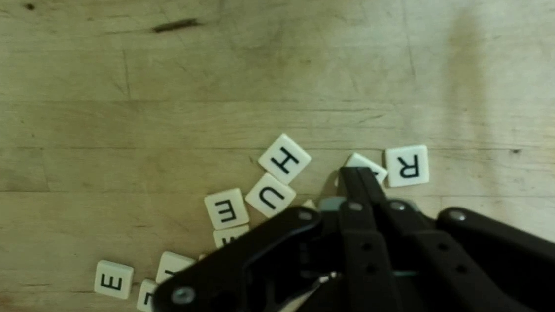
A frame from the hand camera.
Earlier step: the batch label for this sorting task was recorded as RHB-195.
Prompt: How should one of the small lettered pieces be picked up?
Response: Grip it gently by two opposite edges and lift it straight up.

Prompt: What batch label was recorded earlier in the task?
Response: RHB-195

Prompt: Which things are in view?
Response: Letter tiles, a wooden surface and a black gripper.

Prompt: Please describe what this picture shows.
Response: Several white letter tiles lie scattered on a light wooden surface, partly hidden by a black robotic gripper in the foreground.

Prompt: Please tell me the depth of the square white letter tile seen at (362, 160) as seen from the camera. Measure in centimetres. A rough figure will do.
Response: 17 cm

